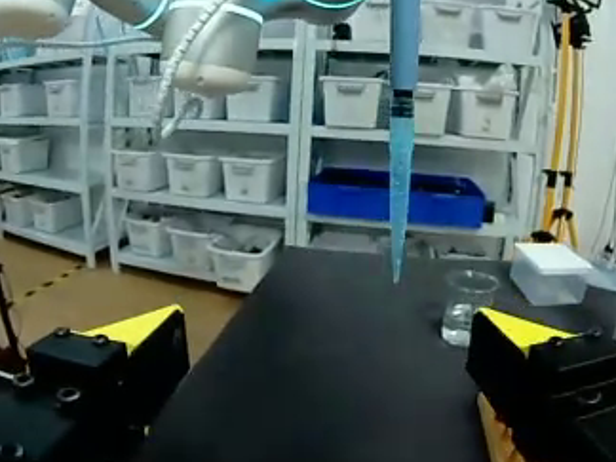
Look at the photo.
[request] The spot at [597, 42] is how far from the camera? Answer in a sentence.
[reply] The distance between the lens and the spot at [597, 42] is 184.1 centimetres.
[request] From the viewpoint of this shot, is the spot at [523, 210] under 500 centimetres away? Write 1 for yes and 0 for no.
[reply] 1
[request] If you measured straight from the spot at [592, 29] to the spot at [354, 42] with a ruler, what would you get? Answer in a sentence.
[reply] distance from the spot at [592, 29] to the spot at [354, 42] is roughly 163.8 centimetres
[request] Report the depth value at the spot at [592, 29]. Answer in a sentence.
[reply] In camera coordinates, the spot at [592, 29] has a depth of 182.8 centimetres.
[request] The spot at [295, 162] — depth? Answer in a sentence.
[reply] The spot at [295, 162] sits 193.0 centimetres from the camera.
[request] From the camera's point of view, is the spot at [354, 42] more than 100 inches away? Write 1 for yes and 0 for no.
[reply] 0
